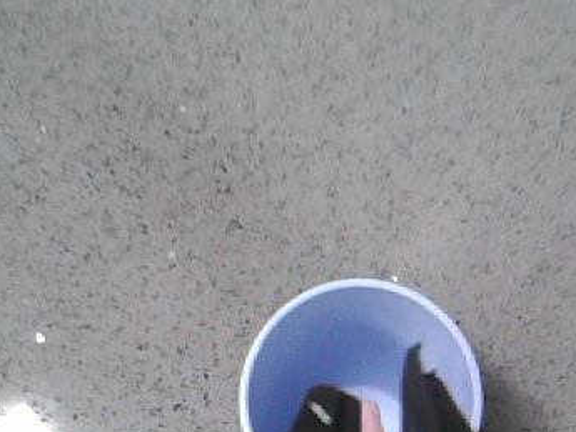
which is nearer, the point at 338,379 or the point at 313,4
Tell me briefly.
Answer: It looks like the point at 338,379 is nearer.
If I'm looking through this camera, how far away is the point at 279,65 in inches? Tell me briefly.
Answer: 17.6 inches from the camera.
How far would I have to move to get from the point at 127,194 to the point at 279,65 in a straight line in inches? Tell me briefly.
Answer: 4.2 inches or so.
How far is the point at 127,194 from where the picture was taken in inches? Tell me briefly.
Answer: 16.5 inches.
